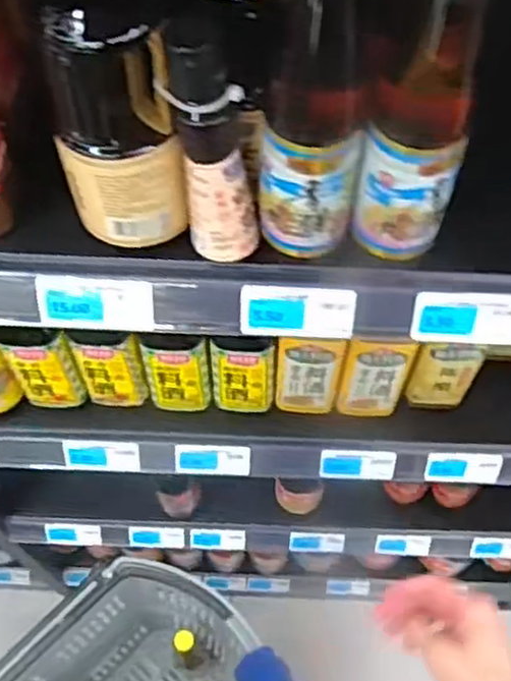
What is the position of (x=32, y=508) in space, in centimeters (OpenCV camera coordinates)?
(-33.6, 25.5, 109.5)

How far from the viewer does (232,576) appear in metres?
1.377

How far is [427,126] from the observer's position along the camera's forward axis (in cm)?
42.9

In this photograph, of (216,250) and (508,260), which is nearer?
(216,250)

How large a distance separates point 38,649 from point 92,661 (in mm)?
226

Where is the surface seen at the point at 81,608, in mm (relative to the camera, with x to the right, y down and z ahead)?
(-267, 412, 1100)

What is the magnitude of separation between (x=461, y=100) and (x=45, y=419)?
564 mm

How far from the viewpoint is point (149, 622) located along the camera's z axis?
53.84 inches

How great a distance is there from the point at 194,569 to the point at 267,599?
167 millimetres

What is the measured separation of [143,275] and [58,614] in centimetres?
74.7

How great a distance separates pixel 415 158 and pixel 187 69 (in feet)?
0.448

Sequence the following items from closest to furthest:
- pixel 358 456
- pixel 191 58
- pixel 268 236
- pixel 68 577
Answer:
pixel 191 58 → pixel 268 236 → pixel 358 456 → pixel 68 577

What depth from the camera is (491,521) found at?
3.700 ft

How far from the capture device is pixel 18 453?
32.07 inches

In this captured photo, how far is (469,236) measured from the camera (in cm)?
84.6

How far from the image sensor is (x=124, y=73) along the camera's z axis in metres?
0.431

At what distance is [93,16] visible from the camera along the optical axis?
398 mm

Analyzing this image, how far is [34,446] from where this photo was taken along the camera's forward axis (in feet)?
2.654

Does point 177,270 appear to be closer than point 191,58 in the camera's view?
No

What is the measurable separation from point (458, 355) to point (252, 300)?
0.258 m

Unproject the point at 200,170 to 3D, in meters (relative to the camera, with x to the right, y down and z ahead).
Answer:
(-0.033, -0.101, 0.454)

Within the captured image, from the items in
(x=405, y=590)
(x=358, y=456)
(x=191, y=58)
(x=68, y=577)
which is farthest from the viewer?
(x=68, y=577)

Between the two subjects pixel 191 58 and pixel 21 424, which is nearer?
pixel 191 58
